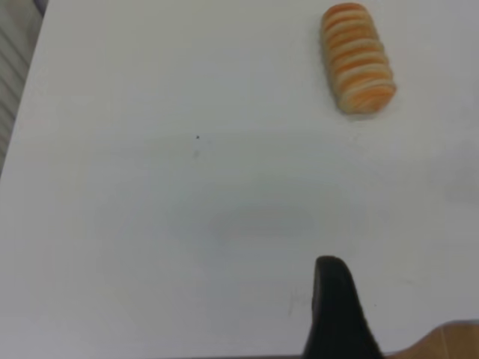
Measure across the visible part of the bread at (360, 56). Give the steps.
Physical size ~ 6.3 cm
Edge pixels: (326, 67), (383, 49)
Size in pixels = sqrt((383 - 326)**2 + (67 - 49)**2) = 60 px
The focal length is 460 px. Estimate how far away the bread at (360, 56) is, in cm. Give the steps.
Depth = focal length * physical size / size in pixels = 460 * 6.3 / 60 = 48.3 cm
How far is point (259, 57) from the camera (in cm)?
54.7
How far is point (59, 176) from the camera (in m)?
0.49
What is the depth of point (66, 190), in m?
0.48
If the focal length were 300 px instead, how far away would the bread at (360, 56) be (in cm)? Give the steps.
Depth = focal length * physical size / size in pixels = 300 * 6.3 / 60 = 31.5 cm
